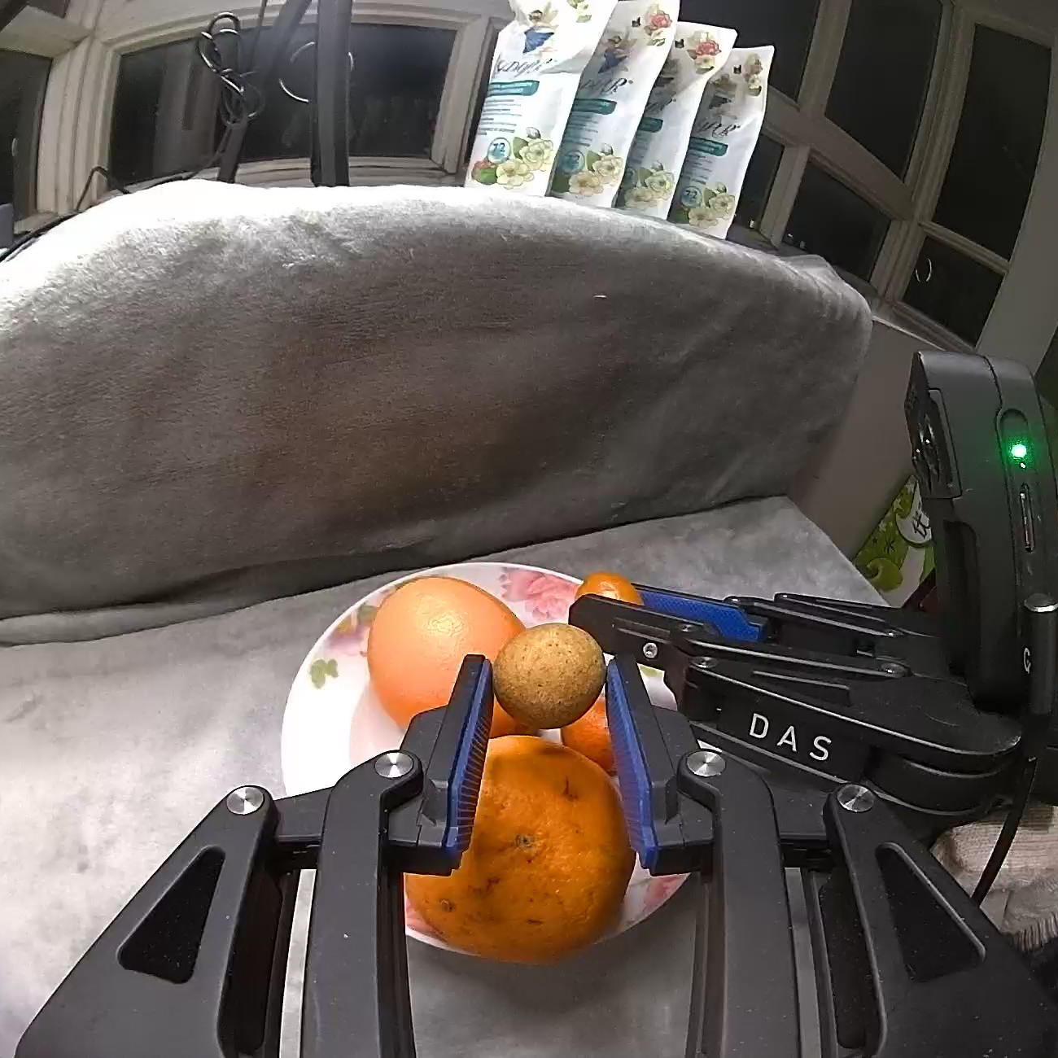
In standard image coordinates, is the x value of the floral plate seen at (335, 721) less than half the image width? yes
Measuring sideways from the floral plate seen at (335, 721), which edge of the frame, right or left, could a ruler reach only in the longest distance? right
